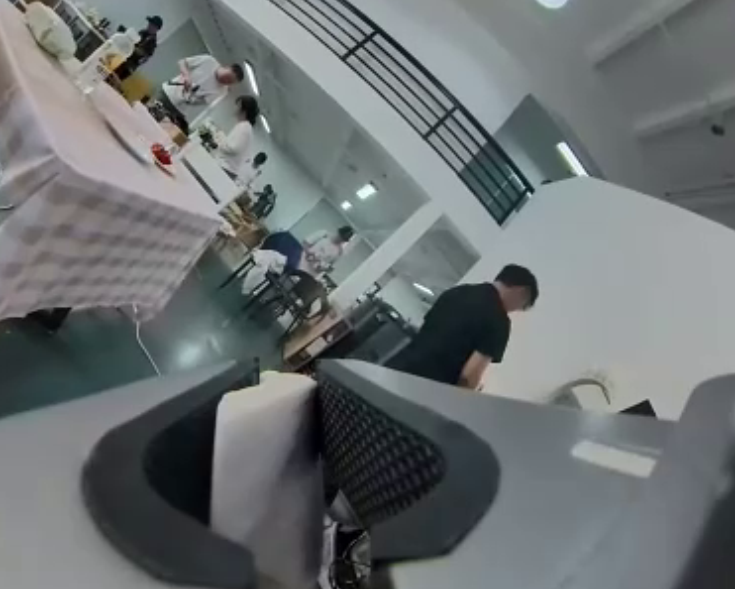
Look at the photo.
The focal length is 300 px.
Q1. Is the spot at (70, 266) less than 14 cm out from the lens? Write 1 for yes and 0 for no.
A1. 0

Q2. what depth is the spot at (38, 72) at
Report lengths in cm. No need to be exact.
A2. roughly 21 cm

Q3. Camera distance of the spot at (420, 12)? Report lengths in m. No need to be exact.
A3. roughly 3.07 m

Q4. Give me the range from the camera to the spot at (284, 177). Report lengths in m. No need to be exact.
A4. roughly 4.97 m

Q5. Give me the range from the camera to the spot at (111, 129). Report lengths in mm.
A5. roughly 418 mm

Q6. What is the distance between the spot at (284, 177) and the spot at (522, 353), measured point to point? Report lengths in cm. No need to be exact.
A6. roughly 453 cm

